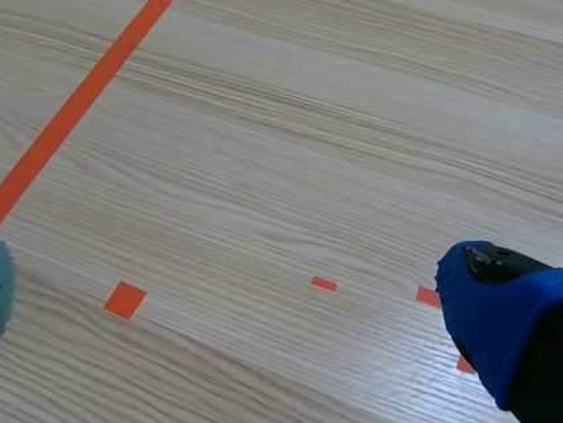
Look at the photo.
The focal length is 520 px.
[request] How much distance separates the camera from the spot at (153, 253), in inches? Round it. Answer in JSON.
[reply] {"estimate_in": 13}
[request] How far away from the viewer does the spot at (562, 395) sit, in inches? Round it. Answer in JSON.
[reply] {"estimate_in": 3}
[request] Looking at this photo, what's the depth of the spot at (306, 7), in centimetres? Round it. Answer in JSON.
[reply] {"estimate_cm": 44}
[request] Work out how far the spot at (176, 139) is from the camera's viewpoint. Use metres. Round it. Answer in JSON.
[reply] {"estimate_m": 0.37}
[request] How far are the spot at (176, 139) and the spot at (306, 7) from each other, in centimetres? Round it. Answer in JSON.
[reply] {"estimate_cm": 17}
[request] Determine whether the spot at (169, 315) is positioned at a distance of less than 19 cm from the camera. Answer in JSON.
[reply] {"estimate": false}
